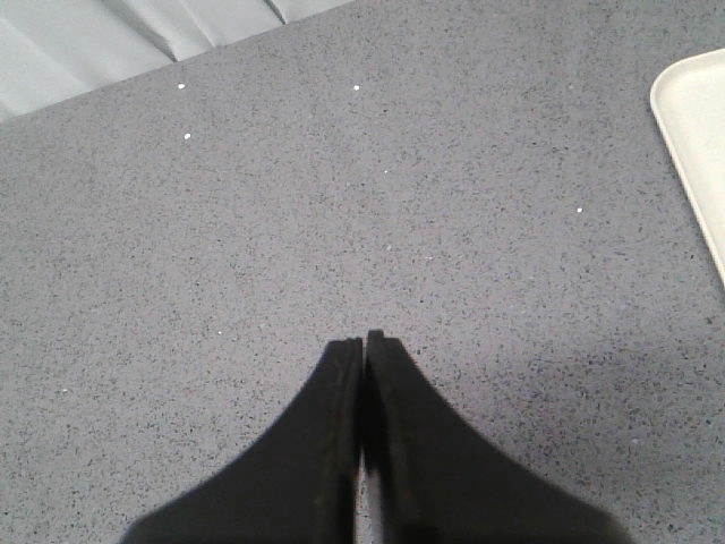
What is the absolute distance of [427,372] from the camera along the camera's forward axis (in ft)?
1.27

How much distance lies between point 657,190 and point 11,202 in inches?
25.58

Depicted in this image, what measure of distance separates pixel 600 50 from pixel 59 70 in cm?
58.3

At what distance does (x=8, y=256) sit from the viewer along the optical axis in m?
0.59

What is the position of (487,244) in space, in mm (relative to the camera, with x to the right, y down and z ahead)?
(93, -2, 415)

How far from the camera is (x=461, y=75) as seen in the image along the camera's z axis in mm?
494

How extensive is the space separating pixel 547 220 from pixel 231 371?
0.880ft

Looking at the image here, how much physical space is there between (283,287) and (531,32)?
308mm

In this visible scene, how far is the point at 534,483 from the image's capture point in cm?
6.8

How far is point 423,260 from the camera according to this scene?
0.43m

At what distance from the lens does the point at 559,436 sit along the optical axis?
0.34 m

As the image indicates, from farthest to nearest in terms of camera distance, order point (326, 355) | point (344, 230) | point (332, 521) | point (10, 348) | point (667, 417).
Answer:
point (10, 348)
point (344, 230)
point (667, 417)
point (326, 355)
point (332, 521)

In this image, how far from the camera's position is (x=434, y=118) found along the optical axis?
483 mm

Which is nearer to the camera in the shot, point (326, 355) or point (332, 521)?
point (332, 521)

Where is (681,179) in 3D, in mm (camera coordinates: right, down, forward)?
(212, -45, 374)

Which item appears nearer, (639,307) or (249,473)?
(249,473)

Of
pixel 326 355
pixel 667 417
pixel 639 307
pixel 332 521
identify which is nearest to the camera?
pixel 332 521

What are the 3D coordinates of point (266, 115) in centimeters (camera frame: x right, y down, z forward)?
(-9.7, -13.2, 55.7)

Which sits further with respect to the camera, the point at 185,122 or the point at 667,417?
the point at 185,122

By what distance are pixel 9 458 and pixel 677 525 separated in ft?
1.65

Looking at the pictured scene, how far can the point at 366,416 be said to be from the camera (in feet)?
0.36

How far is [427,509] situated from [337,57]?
54.3 centimetres

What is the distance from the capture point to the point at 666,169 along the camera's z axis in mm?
393
